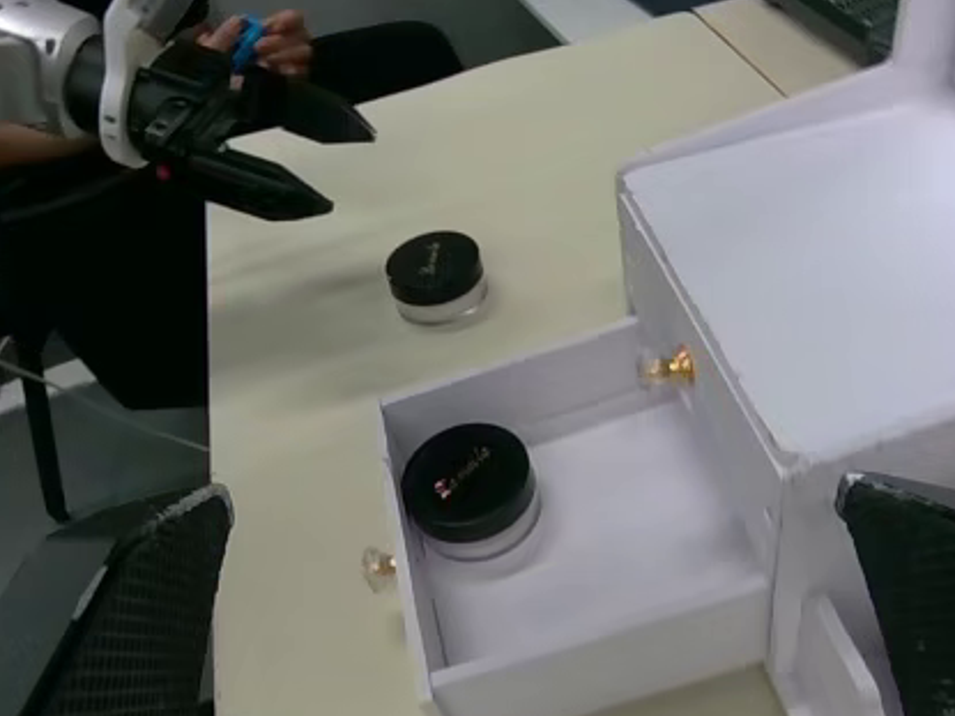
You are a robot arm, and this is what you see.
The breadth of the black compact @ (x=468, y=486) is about 5.2 cm.
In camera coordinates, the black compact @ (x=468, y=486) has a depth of 35.9 cm.
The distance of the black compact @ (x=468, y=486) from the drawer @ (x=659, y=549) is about 7.9 cm.
